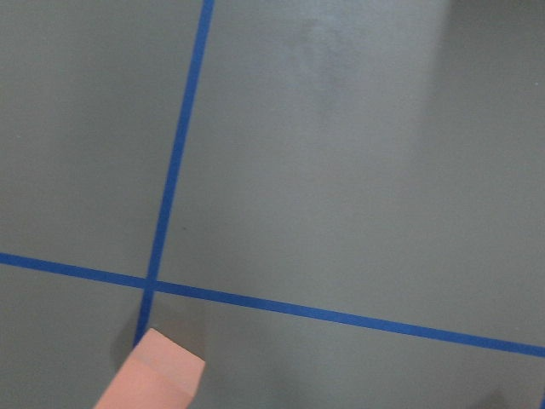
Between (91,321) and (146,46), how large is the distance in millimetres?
259

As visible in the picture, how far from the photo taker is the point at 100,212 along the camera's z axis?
362 mm

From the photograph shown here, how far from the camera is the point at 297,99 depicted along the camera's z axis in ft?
1.18

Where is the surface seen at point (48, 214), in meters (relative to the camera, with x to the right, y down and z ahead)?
(-0.206, 0.010, 0.361)

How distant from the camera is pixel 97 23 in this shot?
35.2cm

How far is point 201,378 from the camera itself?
0.37 metres

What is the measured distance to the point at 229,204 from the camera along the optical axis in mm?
365

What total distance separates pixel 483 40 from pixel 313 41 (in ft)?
0.52

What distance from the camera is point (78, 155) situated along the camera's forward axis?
359 mm

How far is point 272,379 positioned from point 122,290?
16.6 centimetres

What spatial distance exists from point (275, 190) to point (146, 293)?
0.15m

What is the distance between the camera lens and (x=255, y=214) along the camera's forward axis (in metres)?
0.37

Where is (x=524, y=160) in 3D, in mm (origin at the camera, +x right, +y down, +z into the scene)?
(237, -40, 370)

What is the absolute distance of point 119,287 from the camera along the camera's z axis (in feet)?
1.20

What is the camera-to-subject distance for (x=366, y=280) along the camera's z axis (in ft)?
1.22

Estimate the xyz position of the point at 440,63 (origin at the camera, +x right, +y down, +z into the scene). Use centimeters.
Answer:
(15.5, -12.9, 36.2)

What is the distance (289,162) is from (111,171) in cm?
16.4

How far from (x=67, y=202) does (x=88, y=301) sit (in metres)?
0.09
